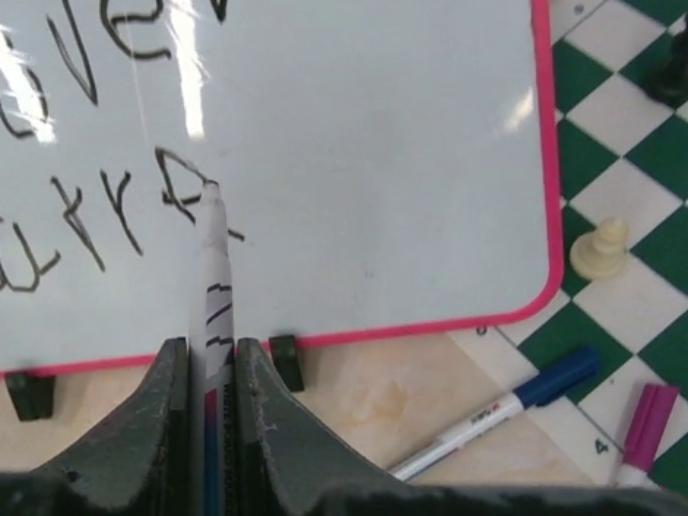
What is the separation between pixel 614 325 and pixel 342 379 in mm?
134

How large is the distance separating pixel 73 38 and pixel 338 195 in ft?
0.449

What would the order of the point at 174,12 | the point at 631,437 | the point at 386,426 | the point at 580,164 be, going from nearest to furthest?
the point at 174,12
the point at 631,437
the point at 386,426
the point at 580,164

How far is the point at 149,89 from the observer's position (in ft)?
0.894

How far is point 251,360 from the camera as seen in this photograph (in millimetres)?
120

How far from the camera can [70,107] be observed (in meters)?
0.276

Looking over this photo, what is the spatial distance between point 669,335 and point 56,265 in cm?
30.2

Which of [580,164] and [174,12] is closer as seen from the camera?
[174,12]

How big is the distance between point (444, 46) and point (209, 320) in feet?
0.575

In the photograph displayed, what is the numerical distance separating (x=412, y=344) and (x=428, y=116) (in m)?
0.122

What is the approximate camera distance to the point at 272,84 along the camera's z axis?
27.1 cm

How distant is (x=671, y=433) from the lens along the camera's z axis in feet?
1.011

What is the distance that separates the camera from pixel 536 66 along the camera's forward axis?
0.874 ft

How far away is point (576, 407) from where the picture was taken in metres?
0.317

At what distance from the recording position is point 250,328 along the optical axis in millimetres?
320

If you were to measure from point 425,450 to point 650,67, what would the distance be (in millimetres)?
241

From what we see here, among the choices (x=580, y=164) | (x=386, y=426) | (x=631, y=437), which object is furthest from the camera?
(x=580, y=164)

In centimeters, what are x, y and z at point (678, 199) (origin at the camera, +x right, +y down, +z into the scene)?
(16.5, -2.9, 34.7)

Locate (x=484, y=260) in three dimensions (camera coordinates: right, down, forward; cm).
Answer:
(6.2, 0.1, 30.1)

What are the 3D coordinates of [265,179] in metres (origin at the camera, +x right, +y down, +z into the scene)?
(-0.037, -0.036, 0.288)

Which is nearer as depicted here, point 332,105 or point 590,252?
point 332,105

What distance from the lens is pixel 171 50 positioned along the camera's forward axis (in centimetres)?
26.5

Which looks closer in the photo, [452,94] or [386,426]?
[452,94]
